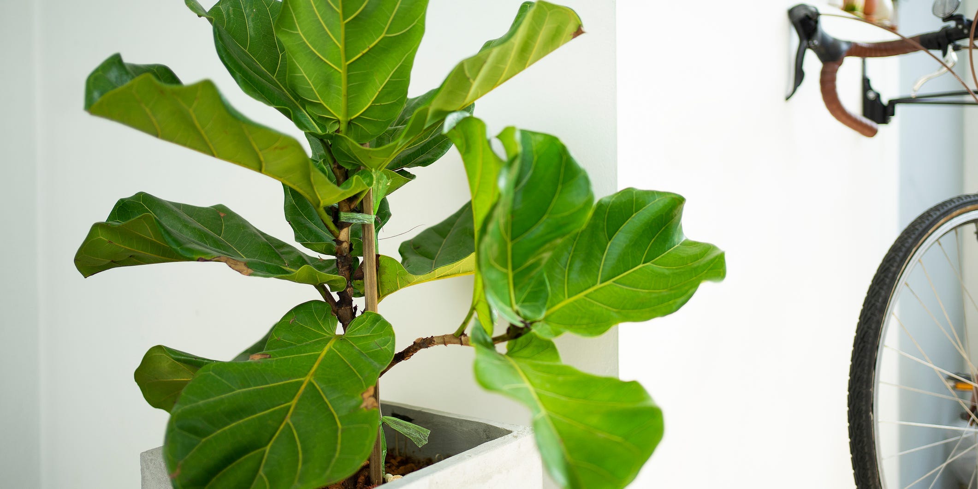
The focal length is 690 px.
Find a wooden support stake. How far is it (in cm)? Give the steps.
Location: (373, 307)
Opposite edges: (370, 190), (378, 483)
Size in pixels = √((378 - 370)² + (483 - 190)²) = 293 px
Actual size ≈ 34.9 cm
Depth = focal length × actual size / size in pixels = 690 × 34.9 / 293 = 82.2 cm
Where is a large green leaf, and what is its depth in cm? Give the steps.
Location: (206, 125)
Opposite edges: (91, 74), (355, 193)
Size in pixels = √((355 - 91)² + (193 - 74)²) = 290 px
Actual size ≈ 25.0 cm
Depth = focal length × actual size / size in pixels = 690 × 25.0 / 290 = 59.5 cm
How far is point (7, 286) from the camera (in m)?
1.228
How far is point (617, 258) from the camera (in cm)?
74.2
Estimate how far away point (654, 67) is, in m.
1.154
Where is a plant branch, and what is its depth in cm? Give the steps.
Location: (451, 340)
Opposite edges: (381, 372), (529, 329)
Size in pixels = √((529 - 381)² + (372 - 329)²) = 154 px
Actual size ≈ 17.1 cm
Depth = focal length × actual size / size in pixels = 690 × 17.1 / 154 = 76.6 cm
